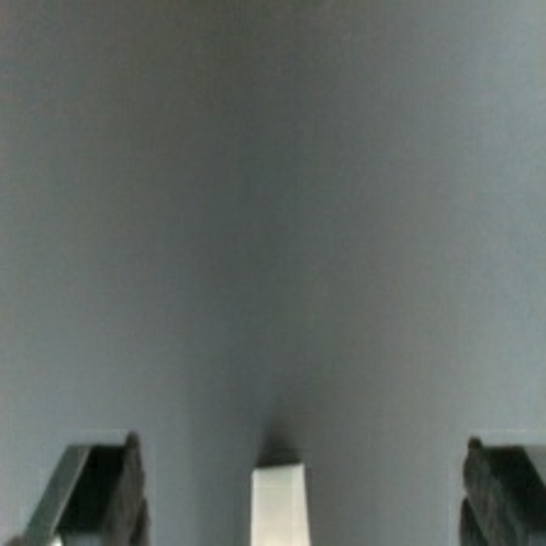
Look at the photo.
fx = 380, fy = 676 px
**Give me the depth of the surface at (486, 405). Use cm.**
~15.5 cm.

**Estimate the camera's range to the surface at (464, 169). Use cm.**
~13.9 cm.

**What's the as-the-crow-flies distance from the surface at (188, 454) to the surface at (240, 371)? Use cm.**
~2.9 cm.

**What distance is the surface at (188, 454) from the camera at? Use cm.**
~15.4 cm.

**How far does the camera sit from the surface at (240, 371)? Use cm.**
~14.9 cm.

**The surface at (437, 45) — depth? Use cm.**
~13.2 cm.

